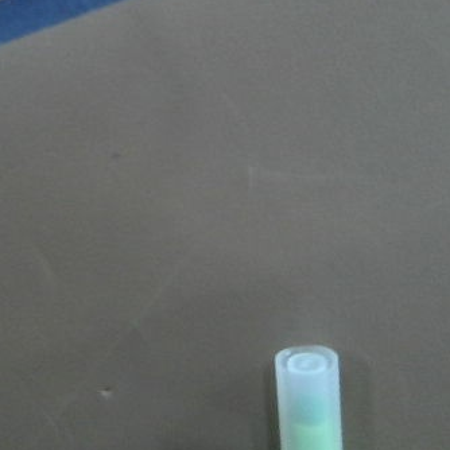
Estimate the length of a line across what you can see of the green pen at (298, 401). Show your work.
Actual span ≈ 1.6 cm
Edge pixels: (275, 403), (341, 400)
Span in the image = √((341 − 275)² + (403 − 400)²) = 66 px
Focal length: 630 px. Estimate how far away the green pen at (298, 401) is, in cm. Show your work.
Depth = focal length × actual span / span in the image = 630 × 1.6 / 66 = 15.3 cm
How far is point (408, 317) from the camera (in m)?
0.16
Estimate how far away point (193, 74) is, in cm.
15.1
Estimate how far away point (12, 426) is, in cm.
16.4
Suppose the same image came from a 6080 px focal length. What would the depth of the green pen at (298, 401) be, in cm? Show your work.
Depth = focal length × actual span / span in the image = 6080 × 1.6 / 66 = 147.4 cm
